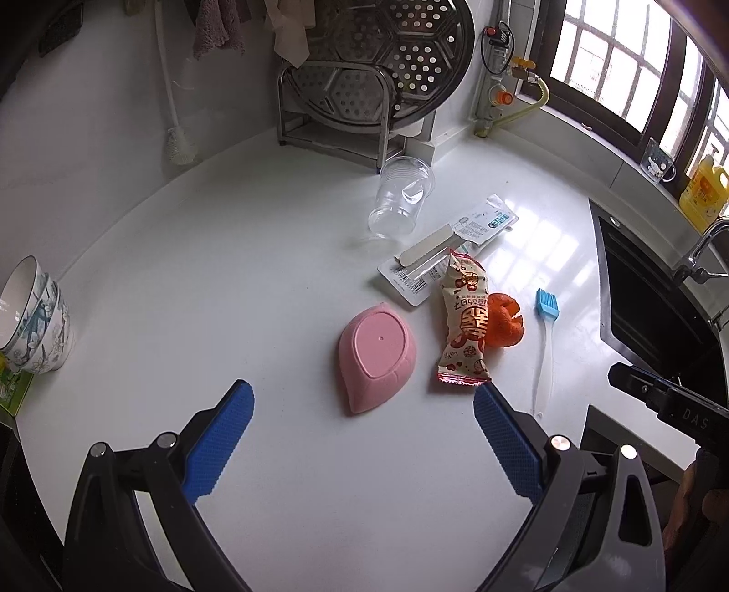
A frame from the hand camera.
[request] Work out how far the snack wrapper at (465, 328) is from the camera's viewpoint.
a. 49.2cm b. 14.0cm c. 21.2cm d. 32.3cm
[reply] c
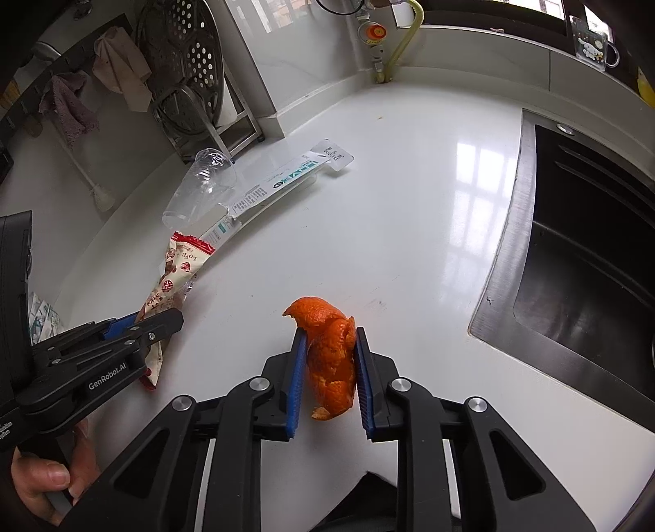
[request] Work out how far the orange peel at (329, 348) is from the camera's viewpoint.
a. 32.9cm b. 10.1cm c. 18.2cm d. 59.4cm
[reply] b
